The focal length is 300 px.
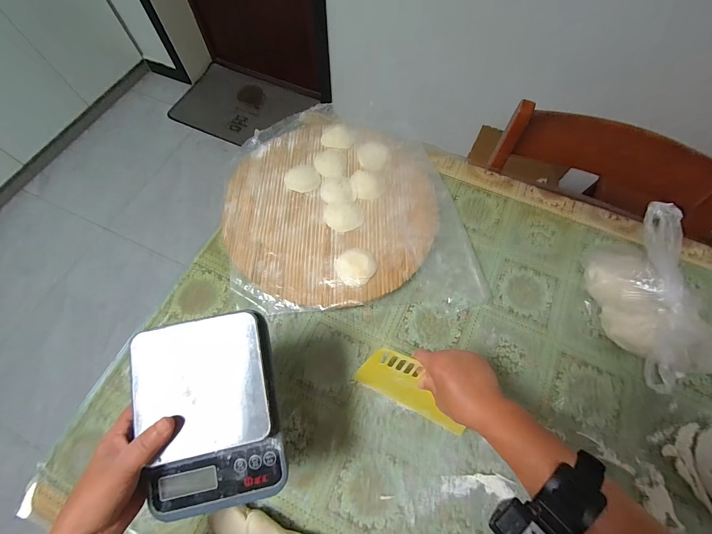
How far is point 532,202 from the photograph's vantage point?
0.60 m

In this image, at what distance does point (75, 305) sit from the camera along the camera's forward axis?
127.3cm

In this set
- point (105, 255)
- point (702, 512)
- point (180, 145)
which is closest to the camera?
point (702, 512)

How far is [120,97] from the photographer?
164.7 cm

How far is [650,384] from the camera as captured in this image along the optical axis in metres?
0.45

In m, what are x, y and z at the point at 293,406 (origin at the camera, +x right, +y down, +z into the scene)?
(-0.095, 0.210, 0.453)

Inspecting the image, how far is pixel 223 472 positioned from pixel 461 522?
327 mm

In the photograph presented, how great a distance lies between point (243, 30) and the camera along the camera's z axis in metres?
1.68

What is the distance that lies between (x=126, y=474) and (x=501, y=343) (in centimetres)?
50.1

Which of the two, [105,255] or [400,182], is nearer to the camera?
[400,182]

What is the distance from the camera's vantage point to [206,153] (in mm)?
1655

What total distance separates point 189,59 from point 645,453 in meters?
2.34

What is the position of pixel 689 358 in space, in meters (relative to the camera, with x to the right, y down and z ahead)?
(0.467, 0.129, 0.421)

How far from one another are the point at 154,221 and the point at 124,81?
85.2 centimetres

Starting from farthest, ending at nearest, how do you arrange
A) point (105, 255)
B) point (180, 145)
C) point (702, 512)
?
point (180, 145), point (105, 255), point (702, 512)

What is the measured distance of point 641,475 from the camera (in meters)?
0.42

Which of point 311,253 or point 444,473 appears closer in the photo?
point 444,473

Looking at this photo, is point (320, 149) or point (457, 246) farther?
point (320, 149)

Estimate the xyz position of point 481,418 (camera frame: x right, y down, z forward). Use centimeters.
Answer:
(12.6, 15.2, 30.2)

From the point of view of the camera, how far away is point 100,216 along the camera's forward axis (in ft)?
4.66

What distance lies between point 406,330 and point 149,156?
1691mm

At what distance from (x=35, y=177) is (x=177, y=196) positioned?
64.1cm

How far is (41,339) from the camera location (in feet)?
4.07
